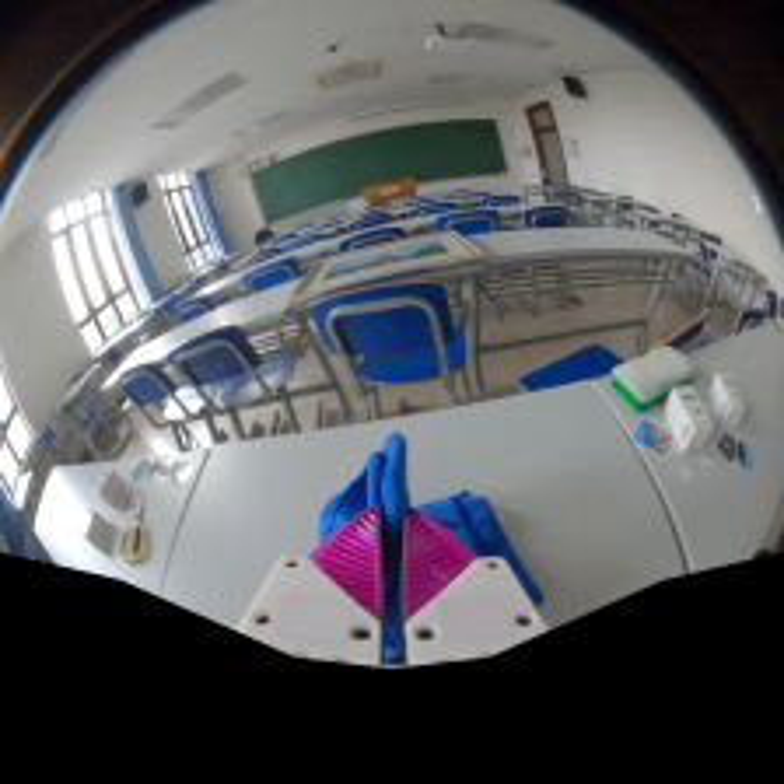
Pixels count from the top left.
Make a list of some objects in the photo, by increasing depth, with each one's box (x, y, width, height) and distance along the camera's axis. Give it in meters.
1. blue chair: [312, 280, 157, 140]; 0.836 m
2. blue chair: [518, 343, 105, 49]; 0.911 m
3. blue chair: [168, 326, 133, 115]; 1.019 m
4. blue chair: [119, 364, 105, 88]; 1.022 m
5. blue chair: [525, 206, 45, 22]; 1.491 m
6. blue chair: [438, 210, 62, 24]; 1.560 m
7. blue chair: [340, 228, 66, 24]; 1.572 m
8. blue chair: [175, 298, 39, 24]; 1.735 m
9. blue chair: [242, 259, 59, 35]; 1.770 m
10. blue curtain: [189, 172, 42, 84]; 4.545 m
11. green chalkboard: [252, 119, 256, 105]; 4.893 m

